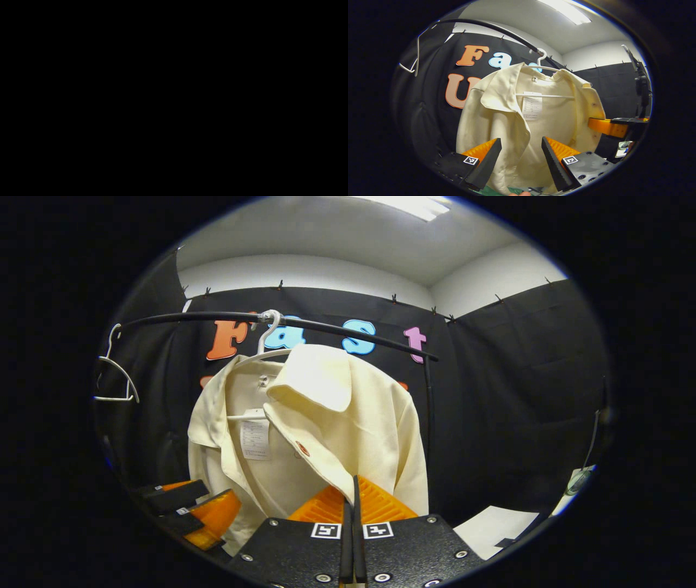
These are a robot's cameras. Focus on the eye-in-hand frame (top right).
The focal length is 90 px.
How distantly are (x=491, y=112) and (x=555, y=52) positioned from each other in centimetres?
276.1

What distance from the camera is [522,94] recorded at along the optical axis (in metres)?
0.225

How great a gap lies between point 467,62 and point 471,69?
0.090 meters

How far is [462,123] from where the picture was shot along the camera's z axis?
0.656ft

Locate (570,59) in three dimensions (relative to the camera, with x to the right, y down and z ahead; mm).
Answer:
(1420, -1332, 2048)

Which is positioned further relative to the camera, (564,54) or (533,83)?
(564,54)

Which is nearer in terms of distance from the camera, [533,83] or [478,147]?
[478,147]

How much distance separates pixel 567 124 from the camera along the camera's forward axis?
0.244m

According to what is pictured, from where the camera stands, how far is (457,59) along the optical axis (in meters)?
0.552

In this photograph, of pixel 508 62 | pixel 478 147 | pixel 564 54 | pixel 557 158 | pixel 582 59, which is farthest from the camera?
pixel 564 54

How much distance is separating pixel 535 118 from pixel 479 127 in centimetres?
16.2

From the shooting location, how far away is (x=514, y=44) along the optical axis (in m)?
0.874

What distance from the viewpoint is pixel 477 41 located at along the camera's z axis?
0.646 meters

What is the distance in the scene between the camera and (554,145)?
104 millimetres

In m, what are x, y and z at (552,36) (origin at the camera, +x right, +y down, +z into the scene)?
(0.758, -1.796, 1.559)

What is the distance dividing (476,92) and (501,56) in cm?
72.4

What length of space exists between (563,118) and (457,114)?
0.659 meters

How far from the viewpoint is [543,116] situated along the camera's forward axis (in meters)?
0.237

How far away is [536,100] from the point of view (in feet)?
0.767

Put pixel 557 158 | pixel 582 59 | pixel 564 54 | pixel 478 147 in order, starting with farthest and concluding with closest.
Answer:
pixel 564 54
pixel 582 59
pixel 478 147
pixel 557 158

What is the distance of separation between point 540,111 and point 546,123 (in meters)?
0.049

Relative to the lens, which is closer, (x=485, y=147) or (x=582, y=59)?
(x=485, y=147)

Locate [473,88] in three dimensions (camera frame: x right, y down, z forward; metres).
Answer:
(-0.150, -0.038, 0.239)
